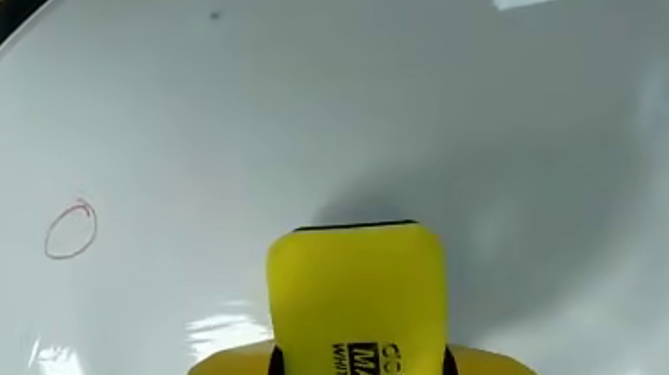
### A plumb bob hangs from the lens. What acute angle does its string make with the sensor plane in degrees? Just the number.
80

